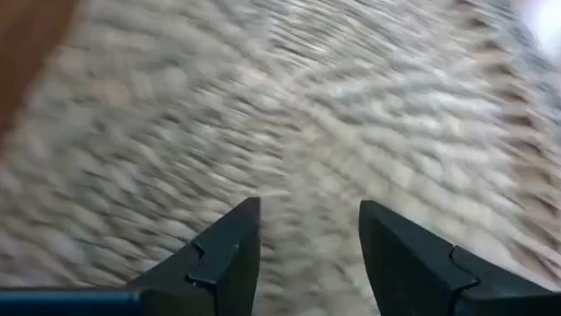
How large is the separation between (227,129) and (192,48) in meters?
0.035

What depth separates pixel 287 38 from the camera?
0.151m

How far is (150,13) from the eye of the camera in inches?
5.23

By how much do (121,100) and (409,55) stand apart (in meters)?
0.131

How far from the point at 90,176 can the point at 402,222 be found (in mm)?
86

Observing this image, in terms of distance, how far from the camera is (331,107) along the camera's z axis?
14.7cm

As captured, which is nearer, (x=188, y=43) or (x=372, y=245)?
(x=372, y=245)

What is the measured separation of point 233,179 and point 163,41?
58 mm

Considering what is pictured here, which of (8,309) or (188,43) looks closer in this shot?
(8,309)

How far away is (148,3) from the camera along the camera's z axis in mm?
134

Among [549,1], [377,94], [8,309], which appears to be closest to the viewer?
[8,309]

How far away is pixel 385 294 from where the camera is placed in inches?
3.45

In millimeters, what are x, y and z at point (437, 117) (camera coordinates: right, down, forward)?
(74, -19, 165)

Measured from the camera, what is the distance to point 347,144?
14.4 cm

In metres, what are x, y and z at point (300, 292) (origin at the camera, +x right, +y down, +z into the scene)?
(0.007, 0.046, 0.120)

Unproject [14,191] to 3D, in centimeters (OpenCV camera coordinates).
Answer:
(-6.9, 0.9, 9.2)

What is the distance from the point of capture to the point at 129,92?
121 millimetres

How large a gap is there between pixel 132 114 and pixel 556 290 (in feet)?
0.635

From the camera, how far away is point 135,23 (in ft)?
0.426

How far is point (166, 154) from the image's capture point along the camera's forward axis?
0.111 m

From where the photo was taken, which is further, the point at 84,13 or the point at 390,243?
the point at 84,13

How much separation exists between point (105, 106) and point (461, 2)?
0.620 feet

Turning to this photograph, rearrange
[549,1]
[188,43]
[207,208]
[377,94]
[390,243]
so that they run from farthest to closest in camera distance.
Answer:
1. [549,1]
2. [377,94]
3. [188,43]
4. [207,208]
5. [390,243]
